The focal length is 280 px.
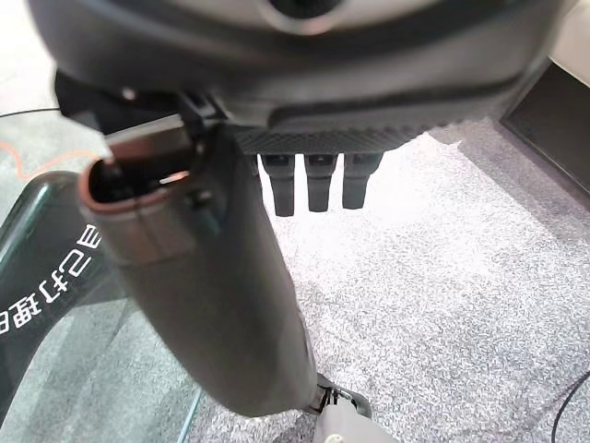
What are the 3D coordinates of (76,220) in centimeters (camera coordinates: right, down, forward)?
(-24.4, -1.2, 31.3)

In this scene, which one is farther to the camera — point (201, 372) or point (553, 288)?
point (553, 288)

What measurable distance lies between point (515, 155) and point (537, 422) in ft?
1.882

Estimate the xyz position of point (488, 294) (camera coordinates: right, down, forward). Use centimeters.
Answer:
(39.1, 13.0, 56.2)

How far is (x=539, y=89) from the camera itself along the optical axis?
0.623m

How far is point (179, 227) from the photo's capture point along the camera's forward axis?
5.7 cm

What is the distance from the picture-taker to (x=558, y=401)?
0.484 meters

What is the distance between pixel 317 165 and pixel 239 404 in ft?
0.308

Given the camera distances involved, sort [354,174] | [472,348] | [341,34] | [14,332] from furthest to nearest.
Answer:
[472,348], [14,332], [354,174], [341,34]

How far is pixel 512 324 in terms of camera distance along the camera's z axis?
538mm

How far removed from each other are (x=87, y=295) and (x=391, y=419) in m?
0.518

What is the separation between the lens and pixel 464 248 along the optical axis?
603mm

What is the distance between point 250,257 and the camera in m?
0.070

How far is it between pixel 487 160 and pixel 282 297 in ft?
2.610

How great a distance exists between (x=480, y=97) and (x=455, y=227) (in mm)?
656

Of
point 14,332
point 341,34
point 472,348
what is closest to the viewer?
point 341,34

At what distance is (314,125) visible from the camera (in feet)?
0.203

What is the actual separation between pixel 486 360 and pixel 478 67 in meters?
0.633

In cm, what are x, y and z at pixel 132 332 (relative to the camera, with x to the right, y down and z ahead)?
(-34.3, 21.7, 59.0)

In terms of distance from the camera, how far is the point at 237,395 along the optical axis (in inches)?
3.52

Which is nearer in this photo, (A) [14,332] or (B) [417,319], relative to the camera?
(A) [14,332]

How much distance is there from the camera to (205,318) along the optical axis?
70mm

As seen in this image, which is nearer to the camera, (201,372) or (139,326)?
(201,372)
